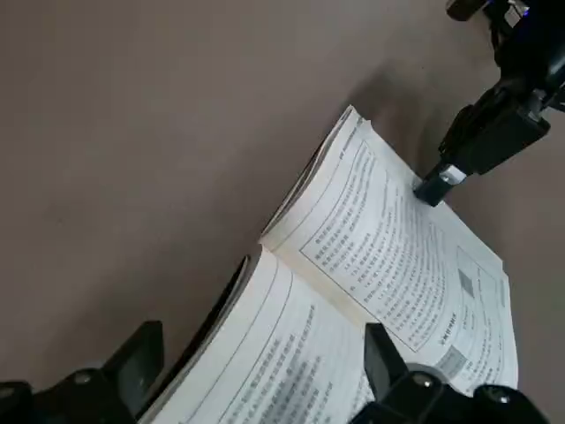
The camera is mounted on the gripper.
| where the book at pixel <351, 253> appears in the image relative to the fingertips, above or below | Above. |
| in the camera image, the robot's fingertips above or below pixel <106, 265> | Below. |
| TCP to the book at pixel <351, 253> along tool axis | 3.1 inches. |
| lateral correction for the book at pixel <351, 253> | Right. |
